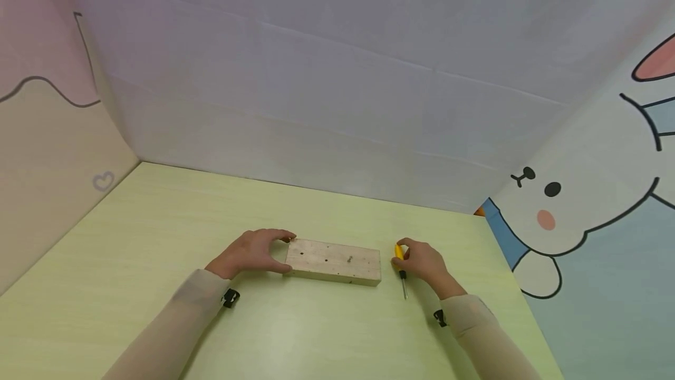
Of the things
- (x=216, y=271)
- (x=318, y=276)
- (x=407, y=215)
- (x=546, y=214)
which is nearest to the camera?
(x=216, y=271)

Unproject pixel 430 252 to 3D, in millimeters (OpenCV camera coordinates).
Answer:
(191, 145, 522)

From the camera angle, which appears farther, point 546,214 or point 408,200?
point 408,200

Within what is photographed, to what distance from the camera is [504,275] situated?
0.609 meters

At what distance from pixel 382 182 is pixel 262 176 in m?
0.320

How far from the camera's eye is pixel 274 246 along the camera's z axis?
56.6 cm

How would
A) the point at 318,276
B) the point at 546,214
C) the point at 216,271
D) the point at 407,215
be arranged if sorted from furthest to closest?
the point at 407,215, the point at 546,214, the point at 318,276, the point at 216,271

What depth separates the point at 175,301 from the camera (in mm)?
354

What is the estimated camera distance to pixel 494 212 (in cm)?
71.8

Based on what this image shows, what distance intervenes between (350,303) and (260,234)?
0.749 feet

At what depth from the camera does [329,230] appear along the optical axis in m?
0.594

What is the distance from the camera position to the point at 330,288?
50.8 centimetres

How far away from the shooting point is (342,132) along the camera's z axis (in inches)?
22.50

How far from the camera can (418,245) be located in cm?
53.3

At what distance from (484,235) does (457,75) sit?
1.559 feet

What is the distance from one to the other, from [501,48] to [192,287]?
67.0cm

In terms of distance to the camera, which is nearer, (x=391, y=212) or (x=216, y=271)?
(x=216, y=271)

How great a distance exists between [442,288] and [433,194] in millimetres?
331

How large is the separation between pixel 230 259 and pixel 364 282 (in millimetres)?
270

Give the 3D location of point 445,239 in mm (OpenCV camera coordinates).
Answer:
(281, 145, 665)

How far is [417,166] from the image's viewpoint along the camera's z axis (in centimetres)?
64.4

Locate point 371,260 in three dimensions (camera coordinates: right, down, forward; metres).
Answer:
(0.069, 0.169, 0.541)

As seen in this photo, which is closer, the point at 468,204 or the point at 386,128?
the point at 386,128
